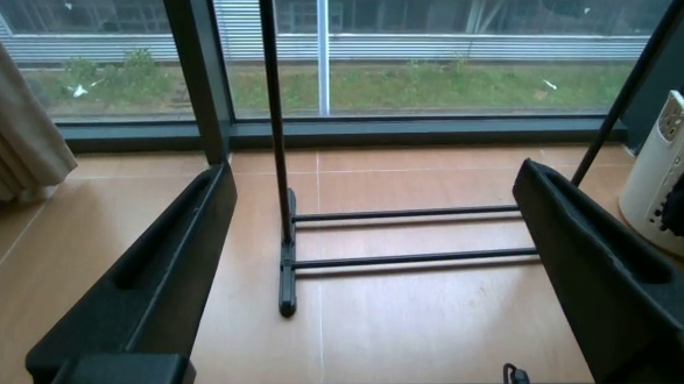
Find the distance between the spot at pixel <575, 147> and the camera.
Close to 83.1 cm.
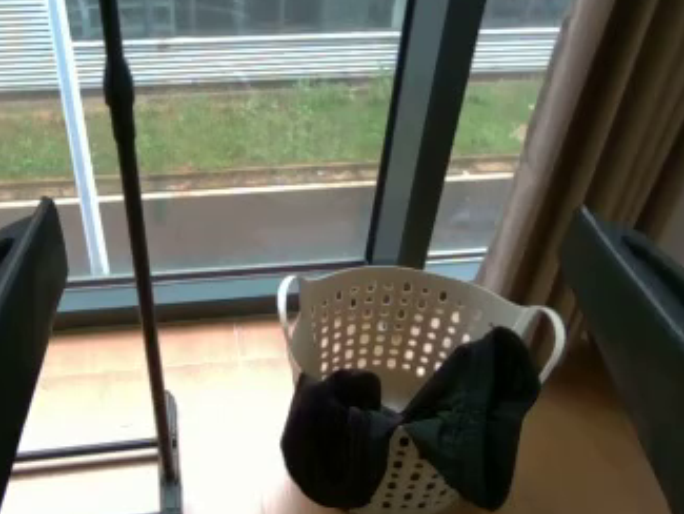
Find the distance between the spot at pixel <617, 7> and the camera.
Close to 82.5 cm.
